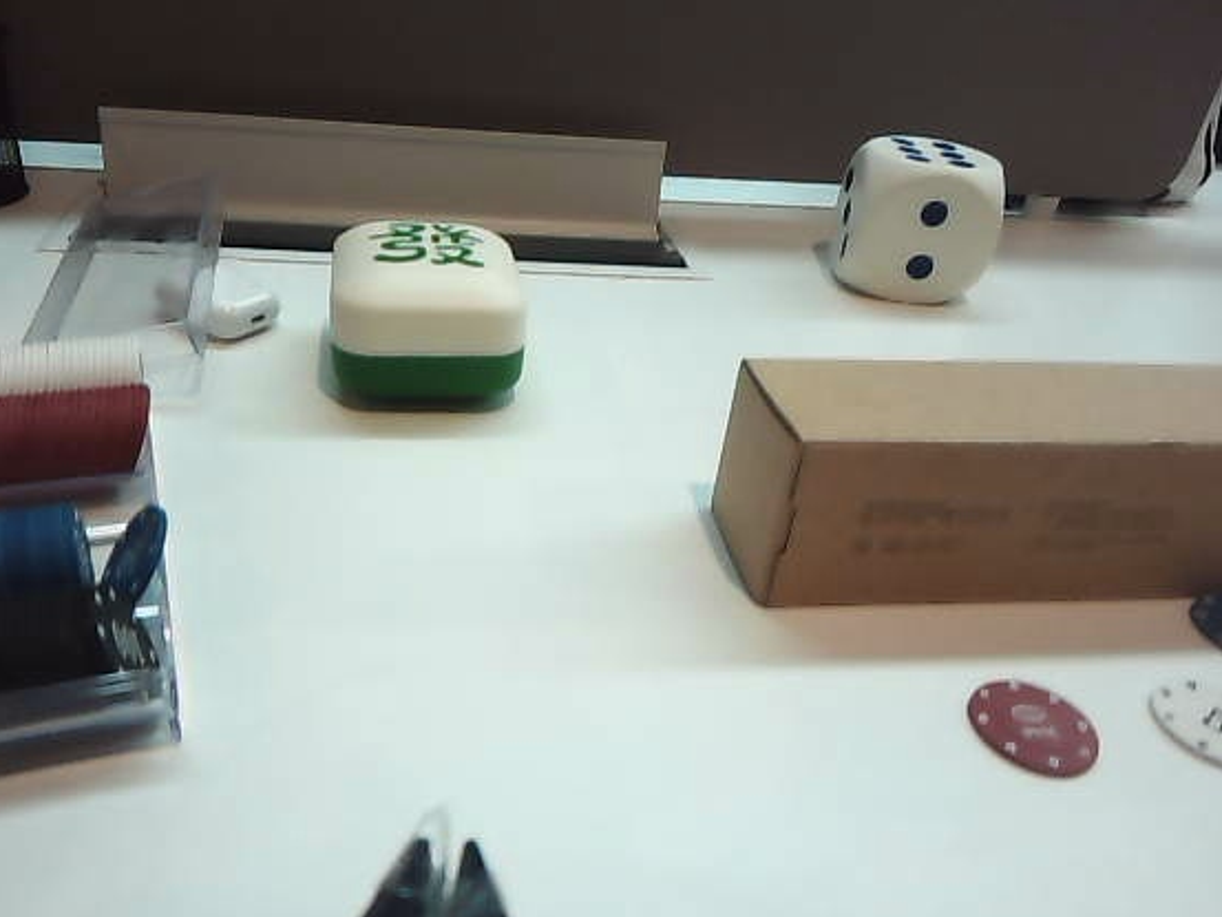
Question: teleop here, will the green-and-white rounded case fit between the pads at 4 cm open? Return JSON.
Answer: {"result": false}

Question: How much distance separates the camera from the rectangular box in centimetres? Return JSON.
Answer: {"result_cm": 33.7}

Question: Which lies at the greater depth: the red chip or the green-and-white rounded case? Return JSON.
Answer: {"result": "green-and-white rounded case"}

